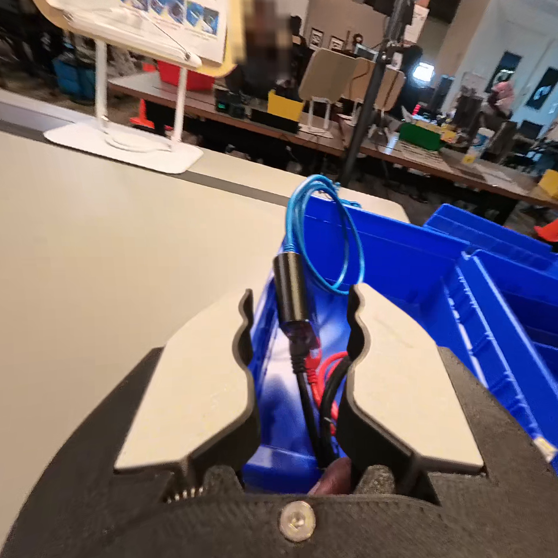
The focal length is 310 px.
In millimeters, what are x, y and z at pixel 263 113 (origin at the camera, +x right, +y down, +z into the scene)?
(-65, -842, 1695)

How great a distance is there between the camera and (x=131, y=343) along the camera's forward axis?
0.28 metres

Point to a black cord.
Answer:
(304, 391)

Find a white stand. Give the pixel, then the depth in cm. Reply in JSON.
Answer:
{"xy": [125, 142], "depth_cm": 62.5}

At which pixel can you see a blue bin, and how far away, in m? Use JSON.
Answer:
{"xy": [393, 245], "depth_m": 0.380}

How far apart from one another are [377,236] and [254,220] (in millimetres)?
213

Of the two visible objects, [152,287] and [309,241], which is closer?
[152,287]

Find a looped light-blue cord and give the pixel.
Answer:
(360, 252)

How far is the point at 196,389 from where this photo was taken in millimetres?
78

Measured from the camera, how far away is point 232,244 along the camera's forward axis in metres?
0.44

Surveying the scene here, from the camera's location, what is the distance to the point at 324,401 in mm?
176

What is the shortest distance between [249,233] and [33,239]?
253 millimetres

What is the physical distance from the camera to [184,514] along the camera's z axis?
0.05 metres

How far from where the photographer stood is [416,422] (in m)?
0.07

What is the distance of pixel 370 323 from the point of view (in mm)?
99

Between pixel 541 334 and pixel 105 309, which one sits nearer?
pixel 105 309

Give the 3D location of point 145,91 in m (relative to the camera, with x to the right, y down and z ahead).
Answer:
(-0.647, -0.911, 1.686)

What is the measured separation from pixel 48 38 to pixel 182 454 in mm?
4873

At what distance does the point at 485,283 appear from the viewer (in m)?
0.30

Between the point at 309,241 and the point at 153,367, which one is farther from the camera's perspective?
the point at 309,241

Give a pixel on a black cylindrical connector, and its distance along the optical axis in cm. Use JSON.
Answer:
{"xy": [290, 288], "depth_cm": 19.3}

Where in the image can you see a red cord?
(328, 363)

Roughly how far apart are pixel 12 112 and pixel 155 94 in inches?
47.51
